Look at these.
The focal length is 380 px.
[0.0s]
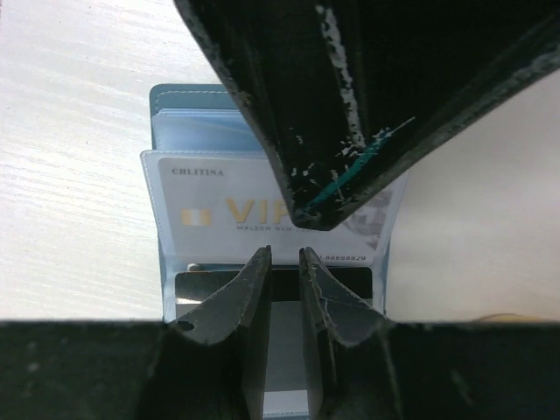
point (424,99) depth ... 69 mm
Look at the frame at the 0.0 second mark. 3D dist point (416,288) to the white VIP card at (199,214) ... 110 mm
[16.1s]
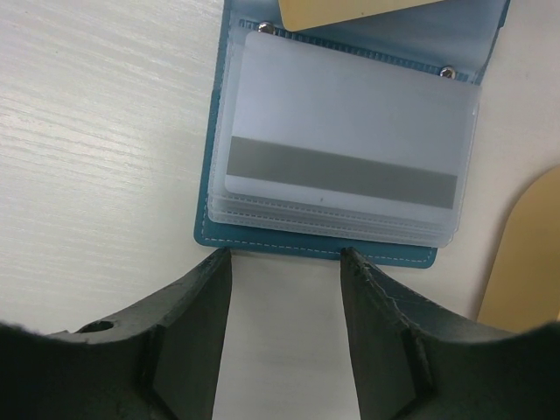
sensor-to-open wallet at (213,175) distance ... 127 mm
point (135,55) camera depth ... 130 mm
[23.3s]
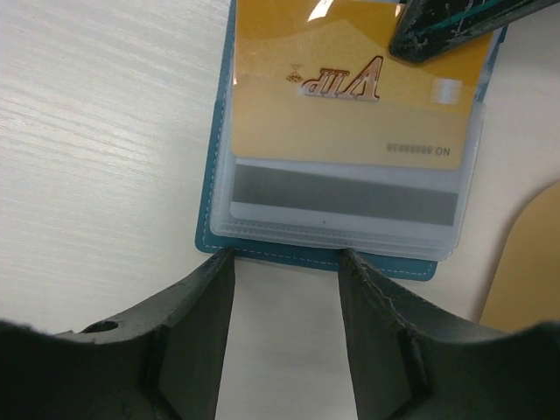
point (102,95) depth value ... 131 mm
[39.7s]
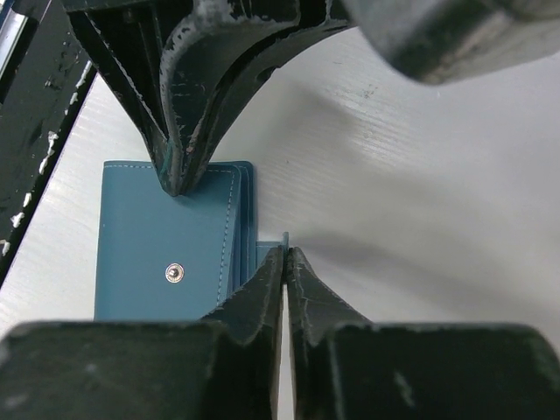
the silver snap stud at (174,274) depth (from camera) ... 173 mm
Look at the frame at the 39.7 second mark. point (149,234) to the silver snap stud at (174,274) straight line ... 22 mm
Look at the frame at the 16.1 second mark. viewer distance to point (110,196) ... 140 mm
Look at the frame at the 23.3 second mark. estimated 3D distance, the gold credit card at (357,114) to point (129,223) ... 92 mm
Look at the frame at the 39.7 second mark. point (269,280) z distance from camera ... 106 mm
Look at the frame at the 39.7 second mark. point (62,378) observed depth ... 31 mm
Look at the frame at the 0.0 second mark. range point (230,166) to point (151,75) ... 63 mm
